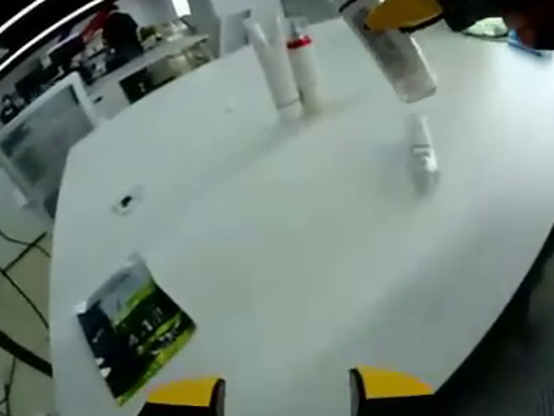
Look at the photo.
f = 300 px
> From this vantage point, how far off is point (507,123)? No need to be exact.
35cm
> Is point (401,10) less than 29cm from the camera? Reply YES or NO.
YES
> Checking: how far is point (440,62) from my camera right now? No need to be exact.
57cm
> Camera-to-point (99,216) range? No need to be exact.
46cm
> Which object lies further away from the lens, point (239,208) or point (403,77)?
point (239,208)
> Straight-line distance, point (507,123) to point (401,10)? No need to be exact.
34cm
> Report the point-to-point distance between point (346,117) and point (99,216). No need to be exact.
44cm
